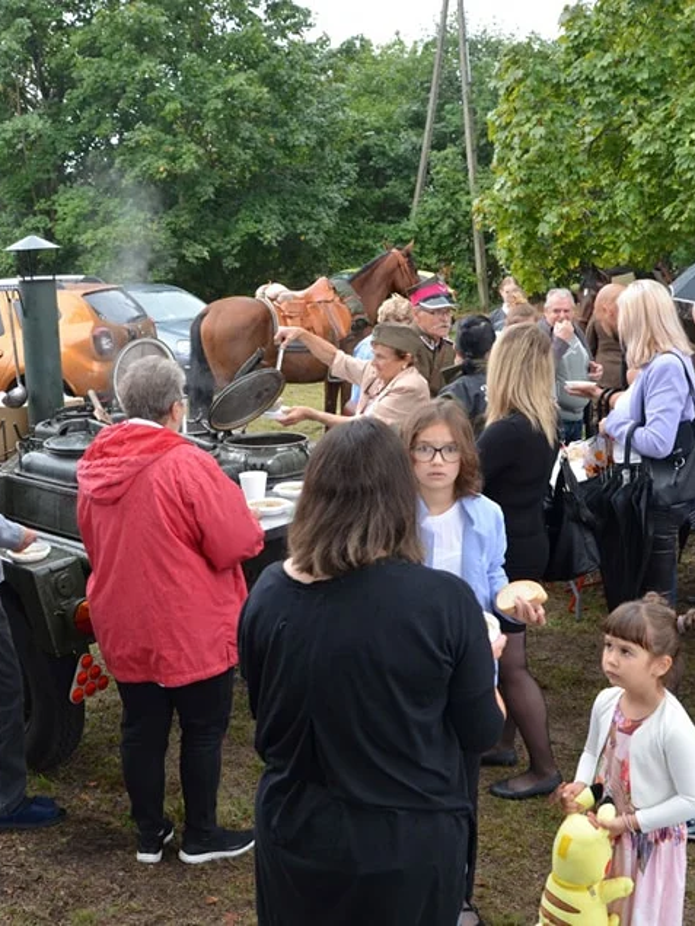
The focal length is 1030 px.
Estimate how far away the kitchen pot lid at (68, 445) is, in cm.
460.9
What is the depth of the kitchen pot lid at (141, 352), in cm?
491.4
